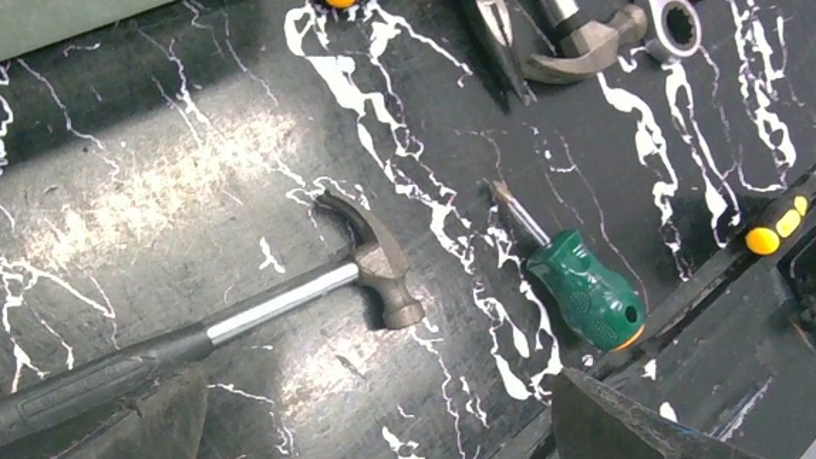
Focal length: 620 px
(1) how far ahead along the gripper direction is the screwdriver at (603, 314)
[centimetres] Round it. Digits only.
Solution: 10
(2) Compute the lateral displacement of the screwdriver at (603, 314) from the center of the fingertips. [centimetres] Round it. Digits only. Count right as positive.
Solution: 10
